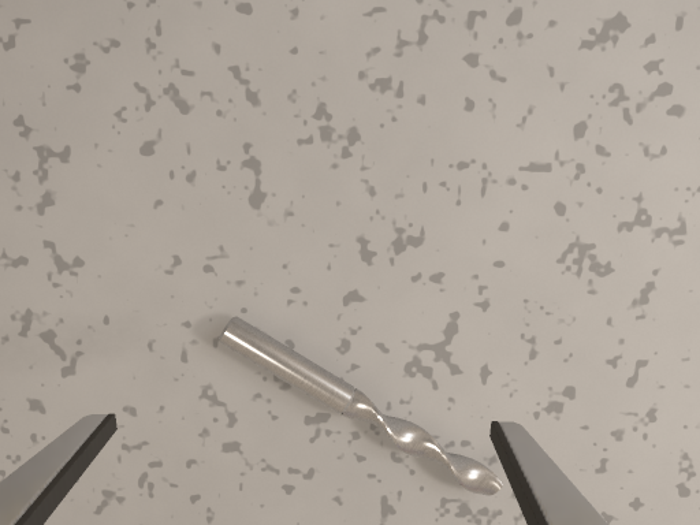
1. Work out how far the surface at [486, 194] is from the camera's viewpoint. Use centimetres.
Around 18.2 centimetres.
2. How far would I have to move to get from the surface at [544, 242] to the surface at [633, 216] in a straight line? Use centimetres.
Around 3.4 centimetres.
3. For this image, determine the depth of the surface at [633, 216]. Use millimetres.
Around 182 millimetres.
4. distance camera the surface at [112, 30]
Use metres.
Around 0.176 metres.
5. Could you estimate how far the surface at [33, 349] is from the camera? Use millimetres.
Around 192 millimetres.
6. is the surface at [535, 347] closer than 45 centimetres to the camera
Yes.
